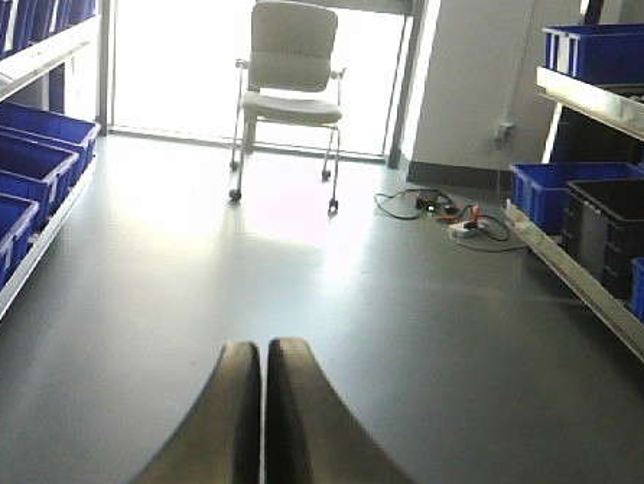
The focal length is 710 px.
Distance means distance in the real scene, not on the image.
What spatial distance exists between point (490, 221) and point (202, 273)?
1.486 m

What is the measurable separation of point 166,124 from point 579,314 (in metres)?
2.523

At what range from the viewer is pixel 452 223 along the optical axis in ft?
10.673

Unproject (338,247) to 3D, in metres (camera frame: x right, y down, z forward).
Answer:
(0.065, 0.023, 2.819)

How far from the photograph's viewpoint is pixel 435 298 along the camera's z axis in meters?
2.492

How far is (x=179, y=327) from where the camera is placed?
2.050m

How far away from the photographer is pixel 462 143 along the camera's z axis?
3837 millimetres

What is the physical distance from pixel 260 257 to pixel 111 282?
58.2cm

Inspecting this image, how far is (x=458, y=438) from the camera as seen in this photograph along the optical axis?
1.783m

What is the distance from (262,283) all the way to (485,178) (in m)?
1.910

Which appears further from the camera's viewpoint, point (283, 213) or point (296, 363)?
point (283, 213)

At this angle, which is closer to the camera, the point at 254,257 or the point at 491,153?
the point at 254,257

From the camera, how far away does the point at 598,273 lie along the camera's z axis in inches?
88.87

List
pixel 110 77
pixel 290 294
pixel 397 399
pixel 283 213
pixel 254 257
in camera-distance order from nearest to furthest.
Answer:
pixel 397 399, pixel 290 294, pixel 254 257, pixel 283 213, pixel 110 77

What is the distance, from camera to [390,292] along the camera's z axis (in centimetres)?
248.5

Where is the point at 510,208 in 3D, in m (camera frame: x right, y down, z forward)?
(0.749, -0.135, 2.922)

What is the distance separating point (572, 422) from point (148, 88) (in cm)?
294.1

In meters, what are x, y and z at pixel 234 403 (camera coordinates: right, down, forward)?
(-0.011, 0.021, 0.093)

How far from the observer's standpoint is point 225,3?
382.6 centimetres

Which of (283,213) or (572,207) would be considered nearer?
(572,207)

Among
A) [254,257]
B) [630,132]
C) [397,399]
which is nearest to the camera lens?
[397,399]

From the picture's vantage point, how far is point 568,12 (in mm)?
3593

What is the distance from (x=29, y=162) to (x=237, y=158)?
1.654m
